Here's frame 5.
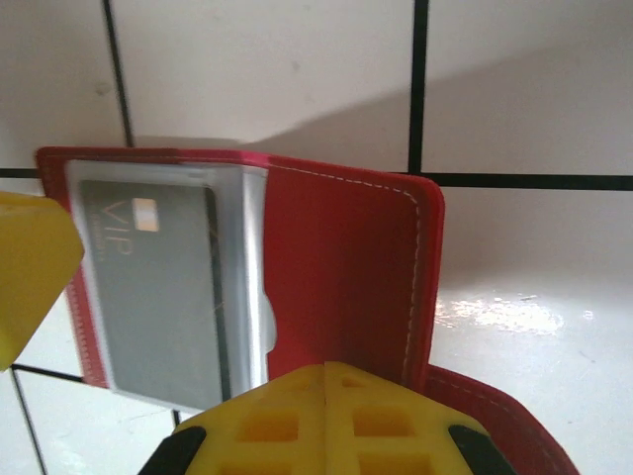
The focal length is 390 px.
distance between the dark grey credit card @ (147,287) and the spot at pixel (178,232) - 0.03m
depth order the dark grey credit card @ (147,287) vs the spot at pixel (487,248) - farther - the dark grey credit card @ (147,287)
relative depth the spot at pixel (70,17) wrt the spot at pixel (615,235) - 0.03m
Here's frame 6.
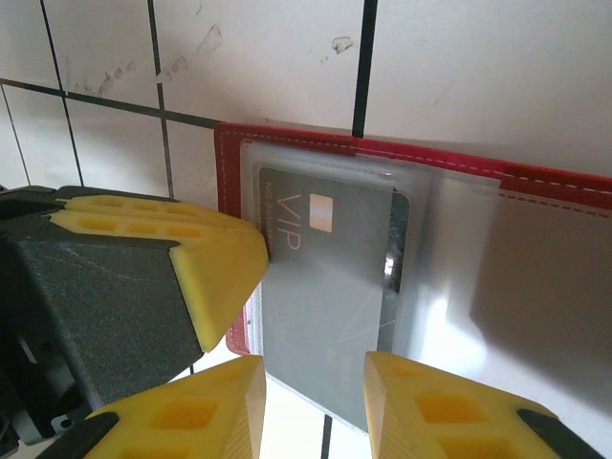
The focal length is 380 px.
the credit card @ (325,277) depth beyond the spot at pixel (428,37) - 0.03m
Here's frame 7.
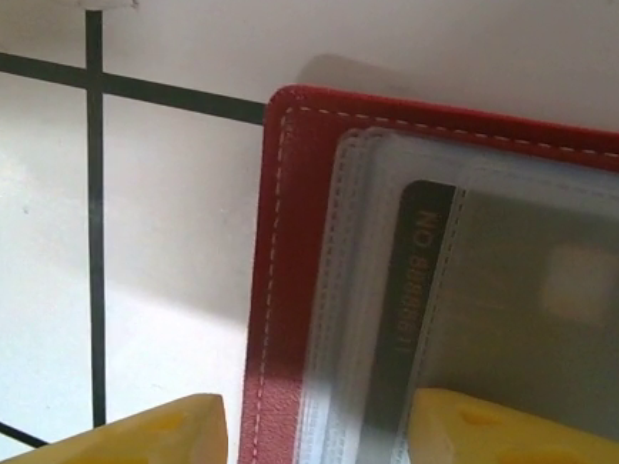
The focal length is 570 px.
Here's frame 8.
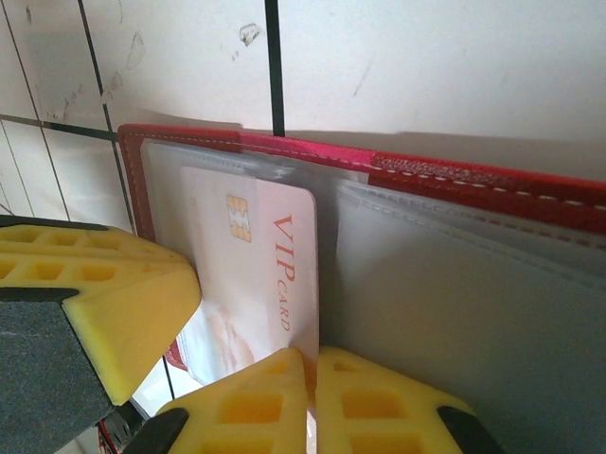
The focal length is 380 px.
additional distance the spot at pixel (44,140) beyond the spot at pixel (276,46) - 0.14m
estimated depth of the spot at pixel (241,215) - 0.10m
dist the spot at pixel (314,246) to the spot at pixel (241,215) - 0.03m
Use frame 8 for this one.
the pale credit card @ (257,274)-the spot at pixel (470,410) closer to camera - the spot at pixel (470,410)
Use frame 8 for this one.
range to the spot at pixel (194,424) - 0.06m
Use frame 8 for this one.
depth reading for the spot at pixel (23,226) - 0.12m
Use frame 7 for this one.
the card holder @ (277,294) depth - 0.10m
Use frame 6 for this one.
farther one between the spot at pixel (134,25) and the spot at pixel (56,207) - the spot at pixel (134,25)
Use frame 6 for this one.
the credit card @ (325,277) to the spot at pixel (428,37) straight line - 0.08m
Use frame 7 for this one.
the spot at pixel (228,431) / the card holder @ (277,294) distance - 0.04m
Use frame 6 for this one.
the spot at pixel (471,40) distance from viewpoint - 0.09m
